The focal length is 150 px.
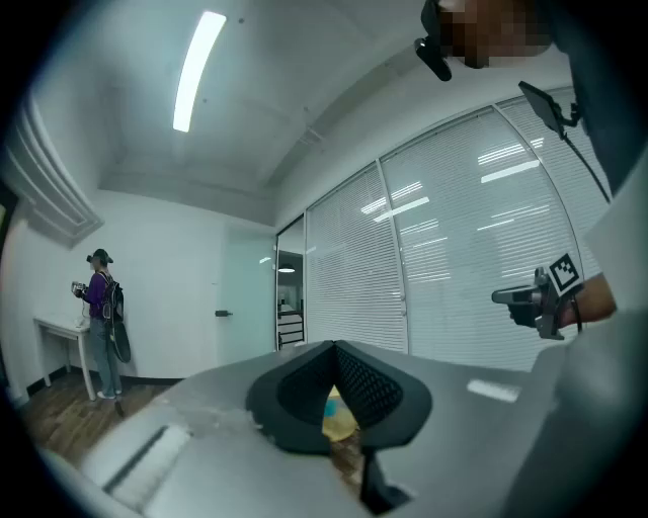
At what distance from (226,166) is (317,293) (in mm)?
2675

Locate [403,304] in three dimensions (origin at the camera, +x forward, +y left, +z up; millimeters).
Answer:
(929, -511, -289)

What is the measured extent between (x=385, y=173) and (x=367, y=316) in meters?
1.187

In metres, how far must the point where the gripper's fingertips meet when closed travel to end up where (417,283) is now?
0.974

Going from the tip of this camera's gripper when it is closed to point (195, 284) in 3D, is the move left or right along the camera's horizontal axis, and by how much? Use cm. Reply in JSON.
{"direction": "left", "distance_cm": 173.1}

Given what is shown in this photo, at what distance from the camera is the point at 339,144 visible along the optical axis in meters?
1.589

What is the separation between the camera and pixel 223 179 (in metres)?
2.159

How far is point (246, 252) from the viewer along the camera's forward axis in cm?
219.9

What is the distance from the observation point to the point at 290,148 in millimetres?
1909

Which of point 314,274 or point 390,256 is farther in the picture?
point 314,274

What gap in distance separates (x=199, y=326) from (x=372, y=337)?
208.4 cm

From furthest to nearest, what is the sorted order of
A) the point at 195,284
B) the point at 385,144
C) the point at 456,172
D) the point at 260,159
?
the point at 260,159 > the point at 195,284 > the point at 385,144 > the point at 456,172

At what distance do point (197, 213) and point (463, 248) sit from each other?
293.7 centimetres

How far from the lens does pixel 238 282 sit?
203.9 cm

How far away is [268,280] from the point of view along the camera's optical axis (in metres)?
2.357

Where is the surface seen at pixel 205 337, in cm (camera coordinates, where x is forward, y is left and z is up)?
(158.1, 160.0, -102.0)

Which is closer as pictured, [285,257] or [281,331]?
[281,331]

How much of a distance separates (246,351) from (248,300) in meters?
0.755

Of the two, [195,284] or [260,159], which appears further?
[260,159]

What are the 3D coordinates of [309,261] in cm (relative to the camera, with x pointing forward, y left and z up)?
(177.1, 19.7, -1.2)

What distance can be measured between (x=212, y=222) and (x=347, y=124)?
2.289 m

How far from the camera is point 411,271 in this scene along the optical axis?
926 mm

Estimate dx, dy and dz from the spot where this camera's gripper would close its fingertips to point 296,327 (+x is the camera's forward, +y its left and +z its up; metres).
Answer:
(2.651, 0.582, -1.230)

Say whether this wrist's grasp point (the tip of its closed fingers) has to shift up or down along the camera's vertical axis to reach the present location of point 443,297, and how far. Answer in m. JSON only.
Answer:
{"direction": "down", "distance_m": 0.168}

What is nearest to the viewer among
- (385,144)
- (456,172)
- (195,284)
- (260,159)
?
(456,172)

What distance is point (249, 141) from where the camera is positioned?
1808 mm

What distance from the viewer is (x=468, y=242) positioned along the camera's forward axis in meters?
0.685
